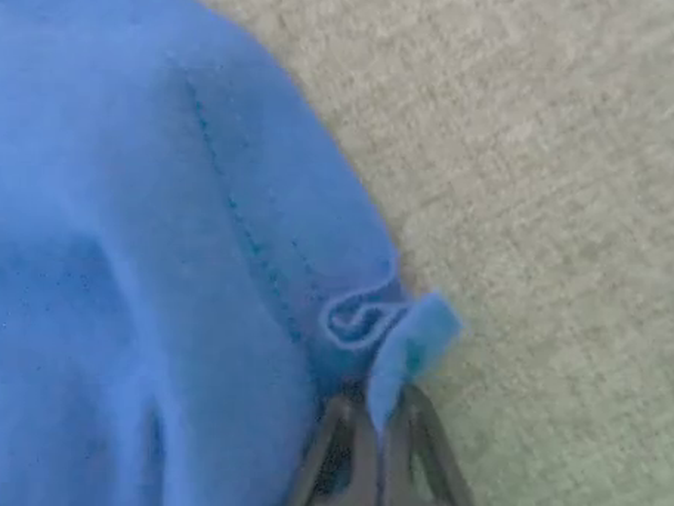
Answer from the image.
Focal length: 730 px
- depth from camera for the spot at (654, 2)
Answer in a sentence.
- The spot at (654, 2) has a depth from the camera of 4.1 inches.
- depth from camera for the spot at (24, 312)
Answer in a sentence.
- The spot at (24, 312) has a depth from the camera of 4.2 inches.
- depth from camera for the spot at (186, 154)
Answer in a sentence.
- The spot at (186, 154) has a depth from the camera of 3.8 inches.
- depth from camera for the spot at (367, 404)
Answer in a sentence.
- The spot at (367, 404) has a depth from the camera of 3.6 inches.
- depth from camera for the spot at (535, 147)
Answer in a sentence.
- The spot at (535, 147) has a depth from the camera of 4.0 inches.
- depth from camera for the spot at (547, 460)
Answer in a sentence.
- The spot at (547, 460) has a depth from the camera of 3.7 inches.
